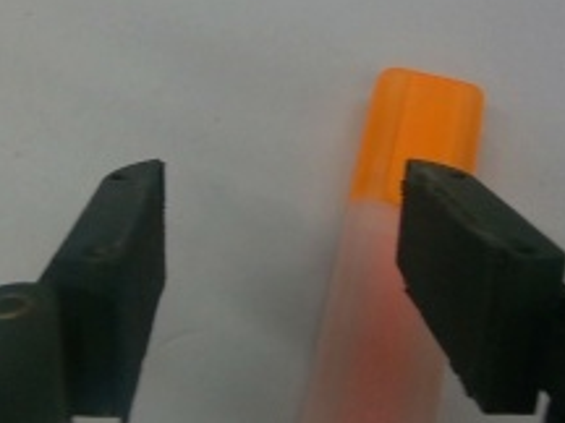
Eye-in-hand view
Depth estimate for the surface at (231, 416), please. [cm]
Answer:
12.9 cm
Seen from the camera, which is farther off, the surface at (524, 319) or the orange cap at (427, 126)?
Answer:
The orange cap at (427, 126)
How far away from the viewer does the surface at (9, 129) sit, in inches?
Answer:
5.8 in
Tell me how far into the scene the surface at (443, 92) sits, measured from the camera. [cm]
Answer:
13.9 cm
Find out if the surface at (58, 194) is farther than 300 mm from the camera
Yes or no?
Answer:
No
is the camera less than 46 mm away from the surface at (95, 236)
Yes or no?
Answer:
No
